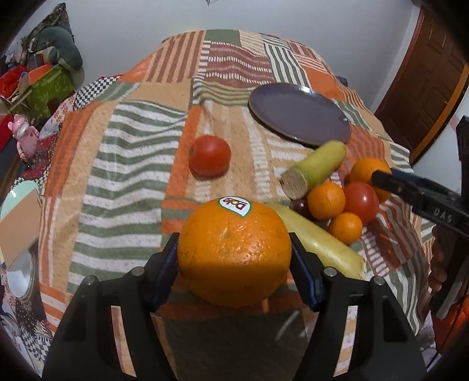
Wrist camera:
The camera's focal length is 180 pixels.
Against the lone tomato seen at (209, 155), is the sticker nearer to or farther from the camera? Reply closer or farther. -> Closer
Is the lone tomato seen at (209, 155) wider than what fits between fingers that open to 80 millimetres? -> No
